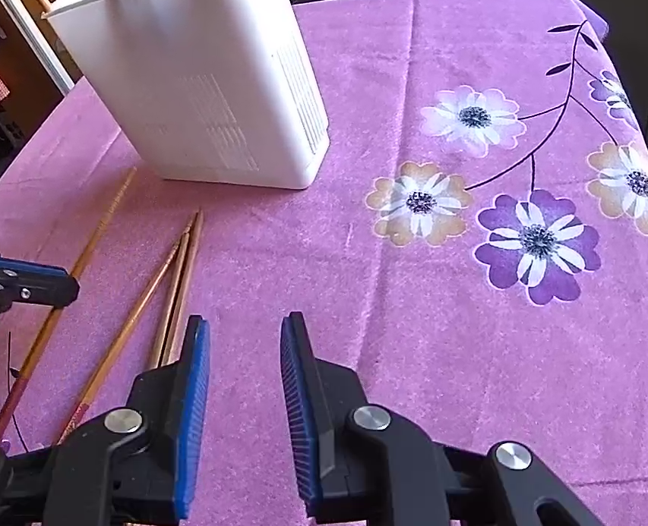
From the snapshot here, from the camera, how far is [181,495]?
6.7 cm

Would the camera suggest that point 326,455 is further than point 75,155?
No

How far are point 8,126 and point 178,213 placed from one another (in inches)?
86.71

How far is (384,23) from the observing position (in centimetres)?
40.2

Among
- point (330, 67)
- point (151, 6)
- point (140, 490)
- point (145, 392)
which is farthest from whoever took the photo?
point (330, 67)

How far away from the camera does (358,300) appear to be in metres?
0.245

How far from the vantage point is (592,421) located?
17.8cm

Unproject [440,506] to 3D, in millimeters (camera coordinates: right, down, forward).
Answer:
(19, 37, 63)

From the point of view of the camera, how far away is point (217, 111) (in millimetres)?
252

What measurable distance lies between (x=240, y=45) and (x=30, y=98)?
1425 millimetres

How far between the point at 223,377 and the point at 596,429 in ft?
0.611

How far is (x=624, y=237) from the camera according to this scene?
22.3 cm

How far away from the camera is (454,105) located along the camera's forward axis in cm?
31.2

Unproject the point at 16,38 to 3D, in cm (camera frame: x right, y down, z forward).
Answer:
(-88.1, -65.6, 103.5)

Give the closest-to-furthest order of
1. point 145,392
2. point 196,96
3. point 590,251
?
point 145,392 < point 590,251 < point 196,96

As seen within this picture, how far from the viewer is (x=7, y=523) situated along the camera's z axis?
0.186 ft

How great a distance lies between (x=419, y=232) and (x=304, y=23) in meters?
0.298

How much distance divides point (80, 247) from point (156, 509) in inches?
11.99

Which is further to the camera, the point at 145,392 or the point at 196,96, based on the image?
the point at 196,96

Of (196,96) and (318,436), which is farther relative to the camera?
(196,96)

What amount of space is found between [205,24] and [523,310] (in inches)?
8.19

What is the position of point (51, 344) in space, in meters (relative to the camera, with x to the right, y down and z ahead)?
(-0.178, 0.059, 0.271)

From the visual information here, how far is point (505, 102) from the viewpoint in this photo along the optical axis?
30.3 cm
